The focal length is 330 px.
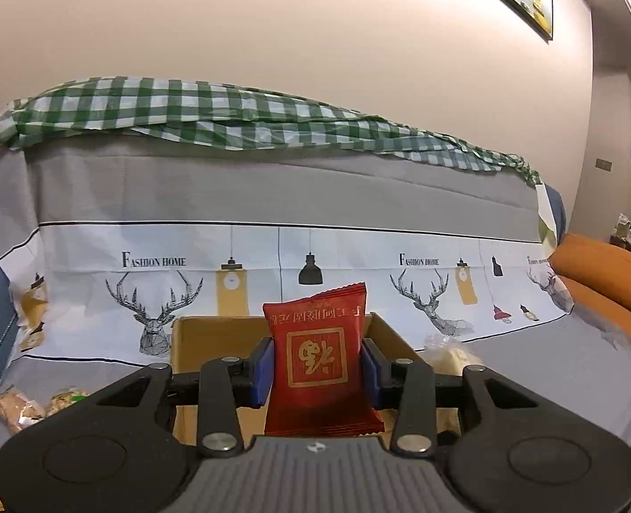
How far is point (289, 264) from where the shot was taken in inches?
26.29

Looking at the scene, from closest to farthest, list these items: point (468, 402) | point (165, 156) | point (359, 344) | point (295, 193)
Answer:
point (468, 402) < point (359, 344) < point (165, 156) < point (295, 193)

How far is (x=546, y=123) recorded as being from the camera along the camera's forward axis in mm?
1211

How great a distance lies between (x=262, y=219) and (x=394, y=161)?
1.166ft

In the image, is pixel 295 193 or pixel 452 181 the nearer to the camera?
pixel 295 193

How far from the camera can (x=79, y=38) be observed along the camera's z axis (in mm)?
495

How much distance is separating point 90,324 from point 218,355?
11.19 inches

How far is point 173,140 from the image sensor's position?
0.549 meters

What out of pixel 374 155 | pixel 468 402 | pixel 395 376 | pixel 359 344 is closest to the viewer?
pixel 468 402

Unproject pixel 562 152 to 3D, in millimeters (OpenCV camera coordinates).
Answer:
(1315, -568, 1342)

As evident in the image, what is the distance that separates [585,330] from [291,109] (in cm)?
108.4

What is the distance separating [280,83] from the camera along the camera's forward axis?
0.736m

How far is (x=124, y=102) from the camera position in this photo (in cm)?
49.5

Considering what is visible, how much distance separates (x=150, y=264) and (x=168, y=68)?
0.453m

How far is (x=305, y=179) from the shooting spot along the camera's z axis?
0.676 m

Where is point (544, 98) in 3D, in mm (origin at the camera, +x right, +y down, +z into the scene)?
(1089, -764, 1164)

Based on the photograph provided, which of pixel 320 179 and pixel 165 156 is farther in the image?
pixel 320 179

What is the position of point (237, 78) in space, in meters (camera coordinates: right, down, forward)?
(-0.186, -0.424, 0.691)

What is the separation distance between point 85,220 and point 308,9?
0.736 metres

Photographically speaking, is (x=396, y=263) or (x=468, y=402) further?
(x=396, y=263)

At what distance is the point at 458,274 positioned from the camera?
0.836m

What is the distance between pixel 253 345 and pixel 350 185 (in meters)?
0.443

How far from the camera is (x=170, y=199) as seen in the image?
56.8 centimetres
